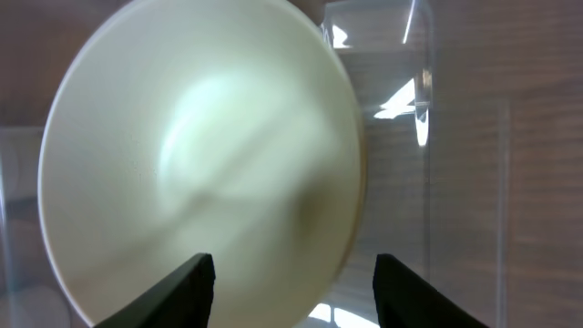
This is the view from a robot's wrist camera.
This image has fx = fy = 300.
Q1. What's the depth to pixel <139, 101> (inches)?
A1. 7.5 in

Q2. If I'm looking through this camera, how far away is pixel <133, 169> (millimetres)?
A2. 194 mm

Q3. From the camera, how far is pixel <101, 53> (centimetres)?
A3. 16.7 cm

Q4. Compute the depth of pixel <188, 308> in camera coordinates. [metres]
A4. 0.078 m

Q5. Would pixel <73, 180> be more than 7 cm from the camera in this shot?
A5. Yep

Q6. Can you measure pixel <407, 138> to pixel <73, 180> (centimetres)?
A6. 21.1 cm

